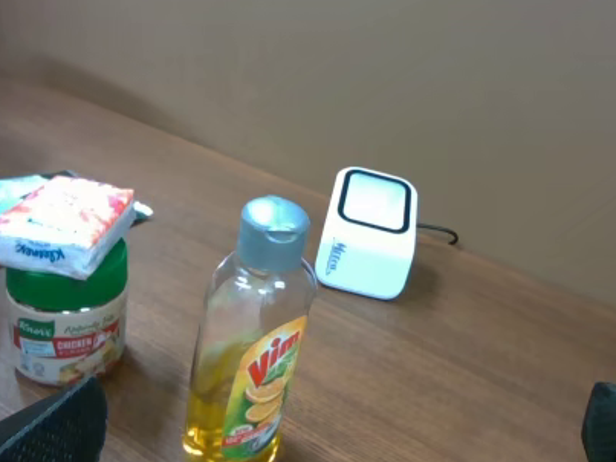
Checking alignment with the yellow dish-soap bottle located at (263, 285): does the arm go left or right?
left
How far ahead along the tool axis is the yellow dish-soap bottle located at (263, 285) from the TCP?
~12.2 centimetres
